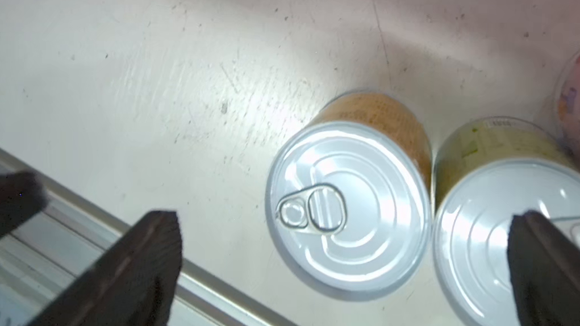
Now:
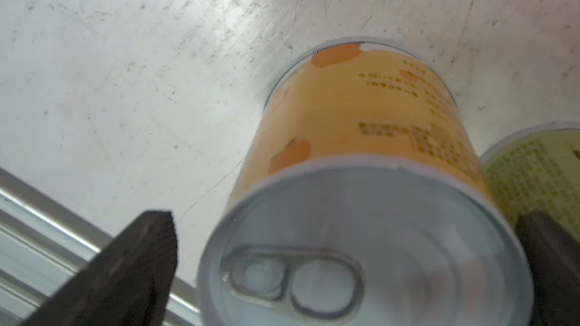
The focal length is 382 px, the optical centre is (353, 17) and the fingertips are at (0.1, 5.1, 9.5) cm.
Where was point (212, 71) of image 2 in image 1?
[265, 149]
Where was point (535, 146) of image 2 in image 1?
[456, 135]
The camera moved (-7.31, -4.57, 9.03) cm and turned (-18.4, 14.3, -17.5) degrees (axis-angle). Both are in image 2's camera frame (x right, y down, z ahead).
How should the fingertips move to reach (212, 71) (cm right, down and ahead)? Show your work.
Same point in image 1: (265, 149)
Lens distortion: small, but non-square pixels can throw off triangulation
Estimated depth ≈ 13.9 cm
Right of the camera ≈ -5.1 cm
Down from the camera ≈ 1.8 cm
From the fingertips = (right, down, depth) - fingertips = (-5.1, 1.8, 13.9) - (0.1, 5.1, 9.5) = (-5.2, -3.3, 4.4) cm
Between the fingers? no
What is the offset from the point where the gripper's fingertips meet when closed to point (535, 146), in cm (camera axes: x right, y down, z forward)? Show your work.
Same point in image 1: (456, 135)
Lens distortion: small
Without the rotation = (456, 135) rotated by (18.4, -14.3, 17.5) degrees = (337, 18)
Disparity in x = 337 - 535 = -198 px
Pixels from centre = 337 - 353 = -16 px
Depth = (focal length × move right - pixels from centre × move ahead) / disparity = (382 × (-7.31) - (-16) × 9.03) / (-198) = (-2792.42 - (-144.48)) / (-198) = -2647.94 / (-198) = 13.4 cm
Right of the camera ≈ 6.4 cm
Down from the camera ≈ 4.2 cm
From the fingertips = (right, down, depth) - fingertips = (6.4, 4.2, 13.4) - (0.1, 5.1, 9.5) = (6.3, -0.9, 3.9) cm
Between the fingers? no
